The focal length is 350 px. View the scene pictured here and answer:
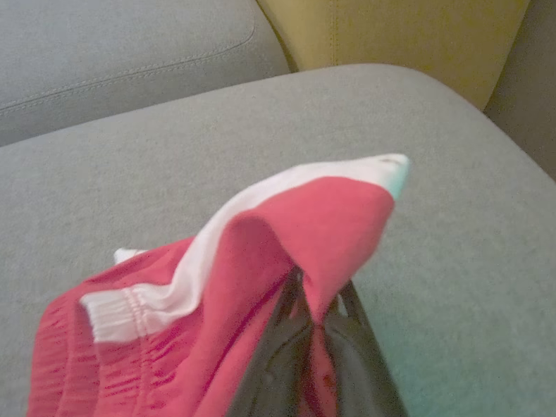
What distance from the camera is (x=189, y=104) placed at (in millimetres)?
330

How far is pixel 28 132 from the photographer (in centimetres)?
42.7

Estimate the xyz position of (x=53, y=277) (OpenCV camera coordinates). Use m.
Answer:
(-0.128, 0.040, 0.206)

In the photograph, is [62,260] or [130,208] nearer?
[62,260]

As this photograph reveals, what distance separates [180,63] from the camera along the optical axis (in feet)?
1.441

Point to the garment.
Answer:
(299, 232)

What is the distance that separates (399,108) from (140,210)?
221 millimetres

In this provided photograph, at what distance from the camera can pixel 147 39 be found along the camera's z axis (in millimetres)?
457

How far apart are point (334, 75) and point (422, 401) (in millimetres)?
294

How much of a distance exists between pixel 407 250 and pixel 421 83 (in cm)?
19.7

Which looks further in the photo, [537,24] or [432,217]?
[537,24]

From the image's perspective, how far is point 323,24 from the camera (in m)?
0.427

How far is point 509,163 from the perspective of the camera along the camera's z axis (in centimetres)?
24.2

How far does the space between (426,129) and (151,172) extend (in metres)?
0.214

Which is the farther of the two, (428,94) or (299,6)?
(299,6)

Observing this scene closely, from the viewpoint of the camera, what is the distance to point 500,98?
1.785 feet

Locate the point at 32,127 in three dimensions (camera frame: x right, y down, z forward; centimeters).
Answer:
(-27.6, -9.0, 42.7)

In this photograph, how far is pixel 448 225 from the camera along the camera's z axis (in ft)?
0.677
